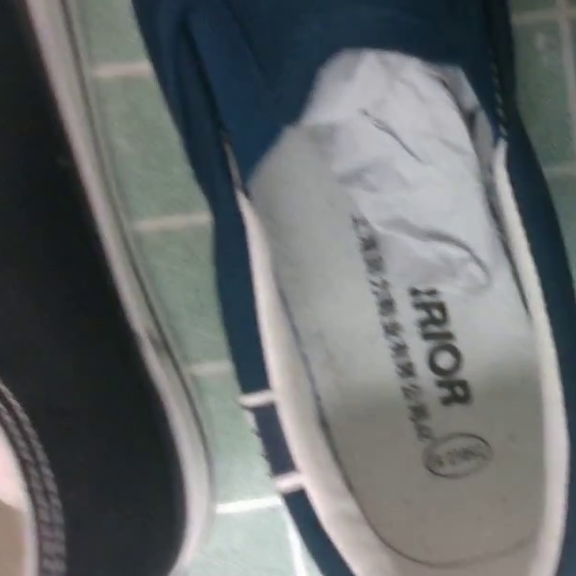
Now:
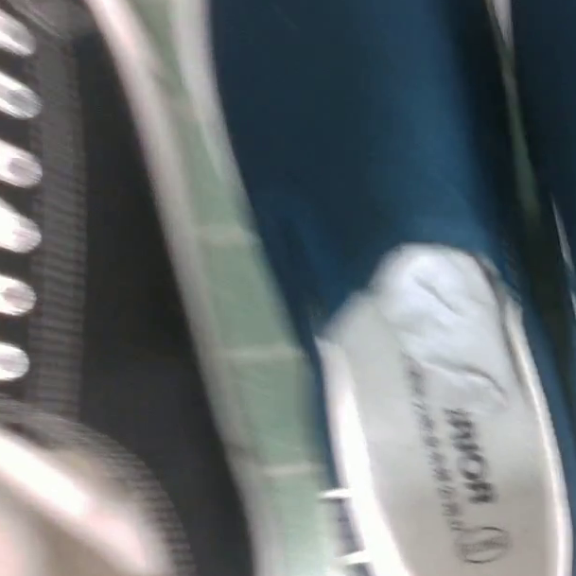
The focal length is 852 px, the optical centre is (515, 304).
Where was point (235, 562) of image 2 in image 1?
[142, 485]
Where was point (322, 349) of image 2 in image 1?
[242, 208]
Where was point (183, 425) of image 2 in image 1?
[59, 311]
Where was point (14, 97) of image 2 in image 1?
out of view
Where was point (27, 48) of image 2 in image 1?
out of view
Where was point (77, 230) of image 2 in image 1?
out of view
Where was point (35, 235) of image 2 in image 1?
out of view
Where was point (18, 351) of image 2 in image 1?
out of view
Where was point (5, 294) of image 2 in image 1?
out of view
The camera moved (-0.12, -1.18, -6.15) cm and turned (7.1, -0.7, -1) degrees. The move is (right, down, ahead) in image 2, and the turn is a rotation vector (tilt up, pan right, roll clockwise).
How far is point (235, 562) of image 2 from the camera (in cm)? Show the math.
In image 1: (142, 485)
Lens distortion: small
With the camera's turn undone = (142, 485) rotated by (-7.1, 0.7, 1) degrees = (138, 591)
Disparity in x = 138 - 235 = -97 px
Pixels from centre = 138 - 515 = -377 px
Depth = (focal length * move right - pixels from centre * move ahead) / disparity = (852 * (-0.12) - (-377) * (-6.15)) / (-97) = (-102.24 - 2318.55) / (-97) = -2420.79 / (-97) = 25.0 cm
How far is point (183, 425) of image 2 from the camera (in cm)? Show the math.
In image 1: (59, 311)
Lens distortion: small
With the camera's turn undone = (59, 311) rotated by (-7.1, 0.7, 1) degrees = (68, 409)
Disparity in x = 68 - 183 = -115 px
Pixels from centre = 68 - 515 = -447 px
Depth = (focal length * move right - pixels from centre * move ahead) / disparity = (852 * (-0.12) - (-447) * (-6.15)) / (-115) = (-102.24 - 2749.05) / (-115) = -2851.29 / (-115) = 24.8 cm
